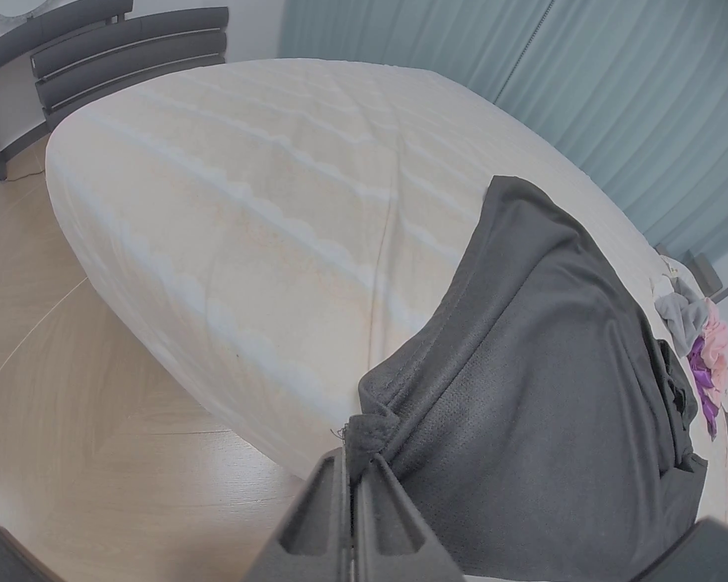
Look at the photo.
Q: From where this photo was taken, how far away is the point at (405, 266)? Spell it out.
A: eighteen centimetres
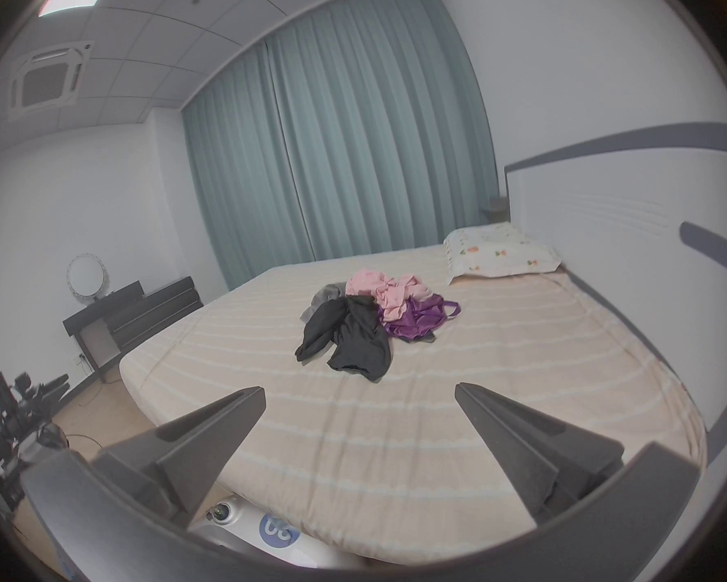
Q: From where this photo was taken, how far away is the point at (390, 108)? Spell it out.
A: one hundred thirty centimetres
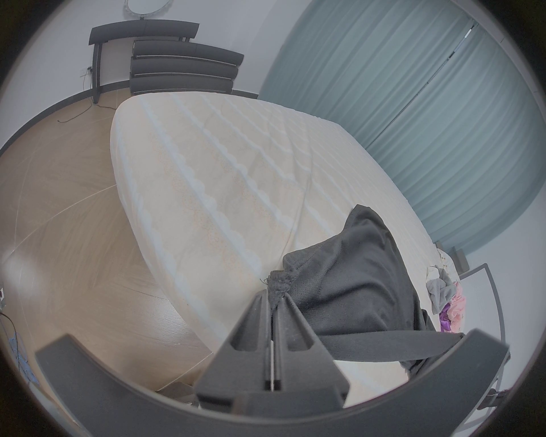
Q: From where this photo was taken, how far away is the point at (171, 115)? Spell it out.
A: twenty-two centimetres
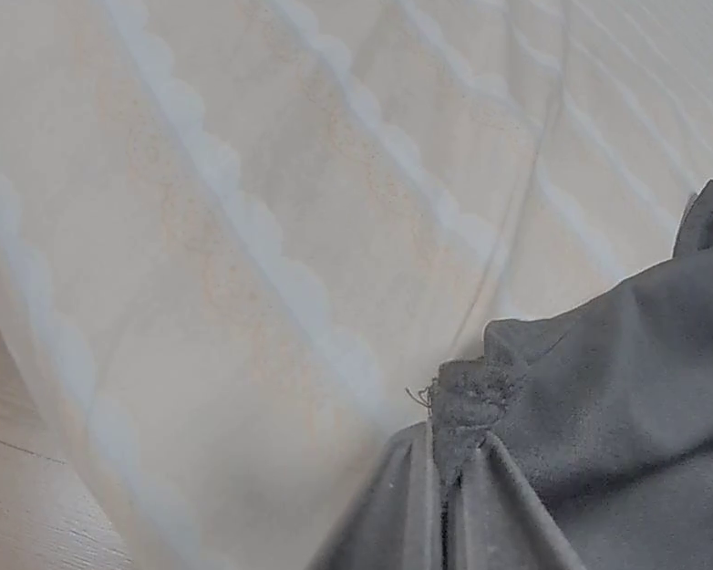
Q: From where this photo was taken, how far away is the point at (631, 282)? Spell it out.
A: twenty centimetres
